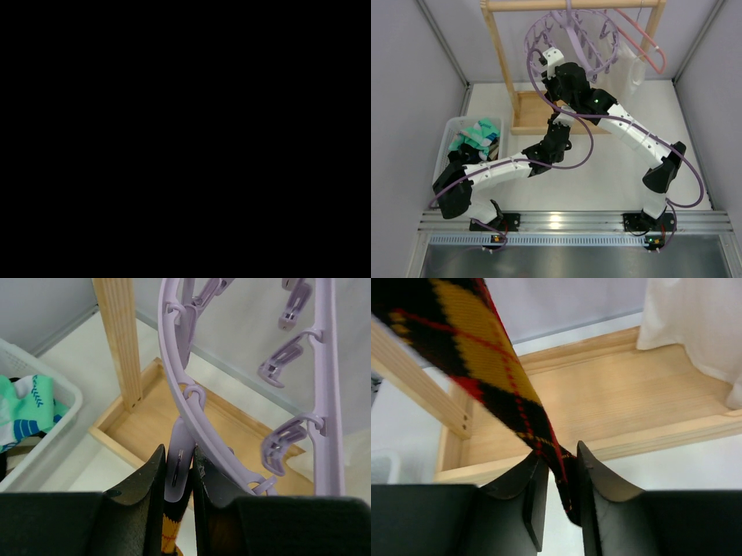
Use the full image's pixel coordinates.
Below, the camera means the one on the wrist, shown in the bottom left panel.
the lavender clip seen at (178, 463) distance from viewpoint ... 133 mm
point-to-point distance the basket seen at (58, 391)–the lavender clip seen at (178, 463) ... 410 mm
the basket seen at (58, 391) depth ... 448 mm
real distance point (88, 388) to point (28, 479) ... 232 mm
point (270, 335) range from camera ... 487 mm
